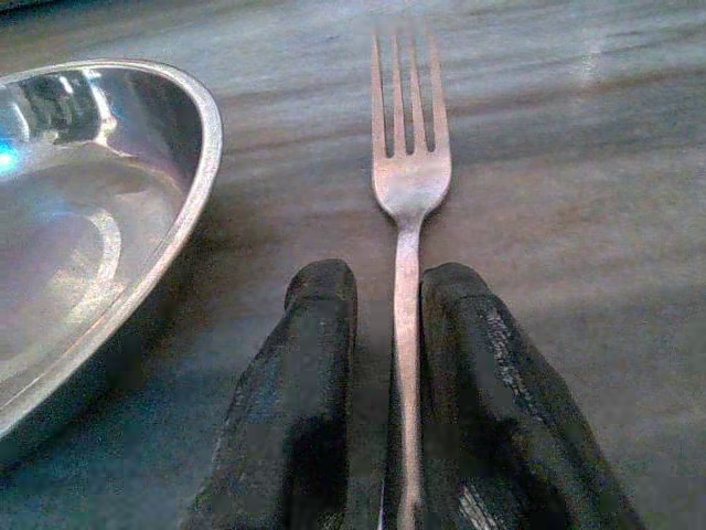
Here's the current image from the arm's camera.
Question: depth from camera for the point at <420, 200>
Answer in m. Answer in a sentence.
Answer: The camera sees the point at <420, 200> at a depth of 0.122 metres.

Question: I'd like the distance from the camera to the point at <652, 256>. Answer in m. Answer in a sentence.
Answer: The distance from the camera to the point at <652, 256> is 0.100 metres.

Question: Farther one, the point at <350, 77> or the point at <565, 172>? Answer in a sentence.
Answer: Of the point at <350, 77> and the point at <565, 172>, the one sitting further away is the point at <350, 77>.

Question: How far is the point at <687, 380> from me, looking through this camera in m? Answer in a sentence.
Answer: Along the camera's viewing axis, the point at <687, 380> is 0.082 metres out.

